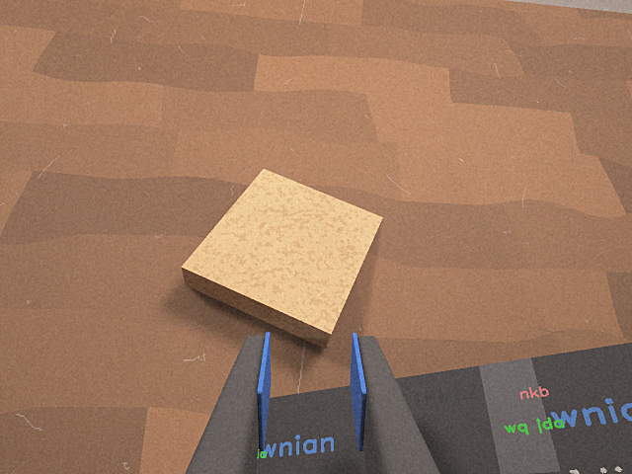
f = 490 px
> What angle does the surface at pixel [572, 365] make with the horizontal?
33°.
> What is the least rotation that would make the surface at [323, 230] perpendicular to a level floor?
78°.
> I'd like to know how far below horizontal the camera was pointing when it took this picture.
56°.
